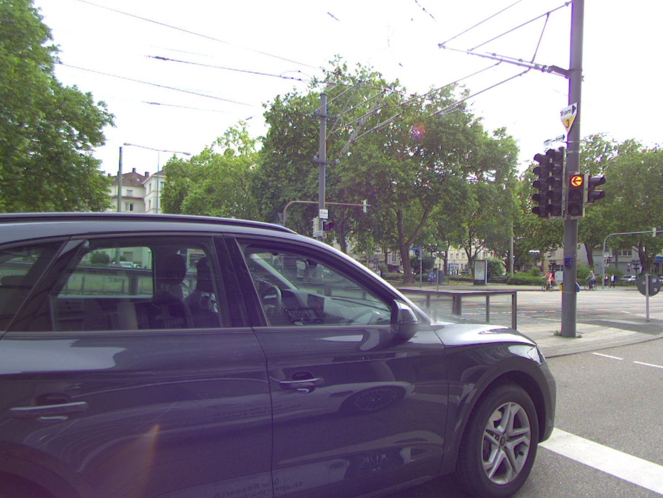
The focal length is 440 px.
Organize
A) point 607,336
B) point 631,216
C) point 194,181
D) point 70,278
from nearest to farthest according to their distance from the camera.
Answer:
point 70,278
point 607,336
point 194,181
point 631,216

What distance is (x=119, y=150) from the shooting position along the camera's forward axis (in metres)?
30.0

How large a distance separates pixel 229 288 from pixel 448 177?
3560cm

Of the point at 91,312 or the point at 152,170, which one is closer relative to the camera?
the point at 91,312

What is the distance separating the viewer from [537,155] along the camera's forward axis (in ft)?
31.7

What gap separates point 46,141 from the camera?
28.4 metres

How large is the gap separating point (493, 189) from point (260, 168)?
2228cm

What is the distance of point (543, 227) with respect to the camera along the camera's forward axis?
241 ft

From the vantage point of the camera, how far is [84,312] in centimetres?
294

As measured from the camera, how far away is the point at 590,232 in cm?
6830

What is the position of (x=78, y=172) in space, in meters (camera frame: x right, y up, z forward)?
(-17.28, 4.99, 29.59)

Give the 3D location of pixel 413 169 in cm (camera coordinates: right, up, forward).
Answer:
(712, 668, 3949)

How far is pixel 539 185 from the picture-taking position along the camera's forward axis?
9596 millimetres

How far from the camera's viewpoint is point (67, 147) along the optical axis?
118ft

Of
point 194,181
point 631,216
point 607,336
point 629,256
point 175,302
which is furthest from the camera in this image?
point 629,256

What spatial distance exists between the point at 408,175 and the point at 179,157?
41.2 meters

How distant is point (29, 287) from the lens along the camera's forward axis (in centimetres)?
160

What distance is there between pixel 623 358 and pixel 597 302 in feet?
41.8

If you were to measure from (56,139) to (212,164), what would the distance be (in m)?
21.1

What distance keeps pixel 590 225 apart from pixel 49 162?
66530 millimetres

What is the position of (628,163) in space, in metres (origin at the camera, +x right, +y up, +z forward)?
(39.53, 10.99, 61.53)

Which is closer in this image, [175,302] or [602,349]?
[175,302]

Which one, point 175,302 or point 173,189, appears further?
point 173,189
